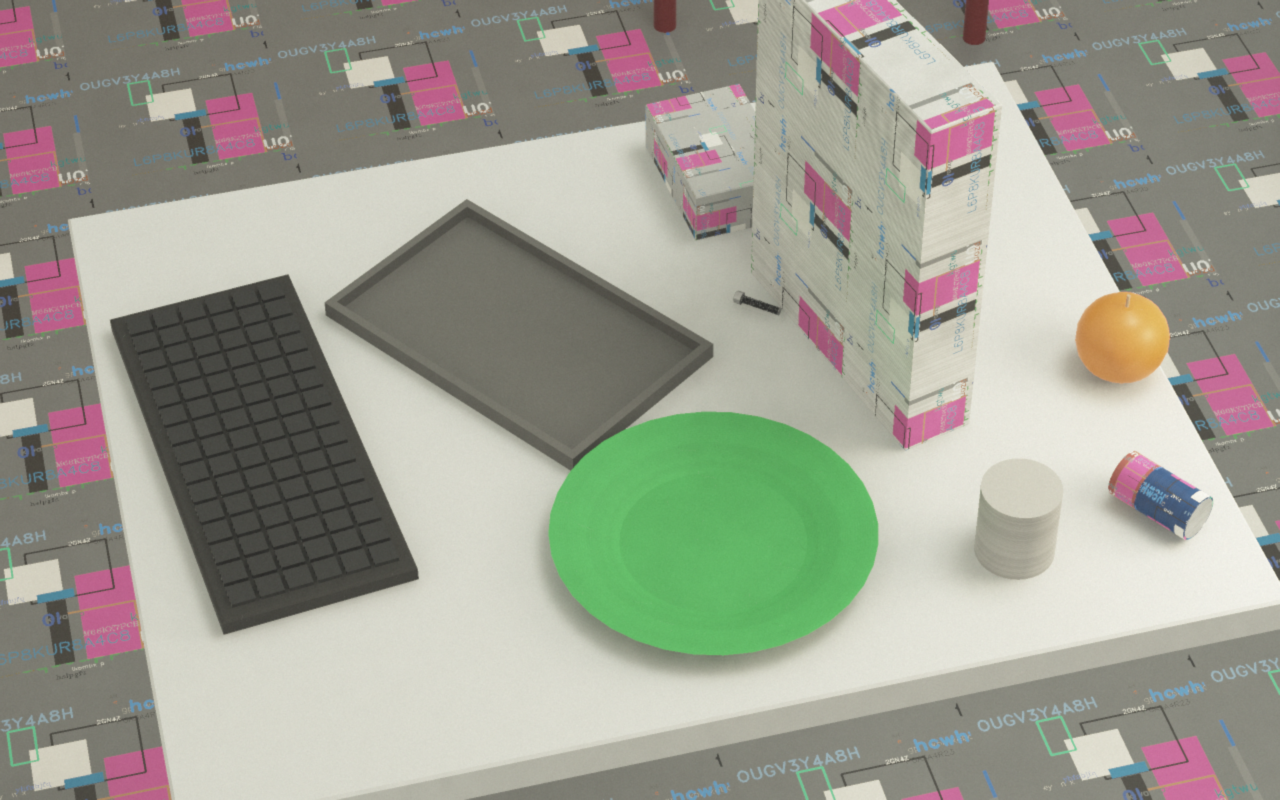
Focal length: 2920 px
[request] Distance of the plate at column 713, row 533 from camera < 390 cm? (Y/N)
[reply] Y
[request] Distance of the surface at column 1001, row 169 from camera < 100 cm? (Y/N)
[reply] N
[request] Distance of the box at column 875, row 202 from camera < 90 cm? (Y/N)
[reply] N
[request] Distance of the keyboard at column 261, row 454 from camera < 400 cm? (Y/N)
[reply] Y
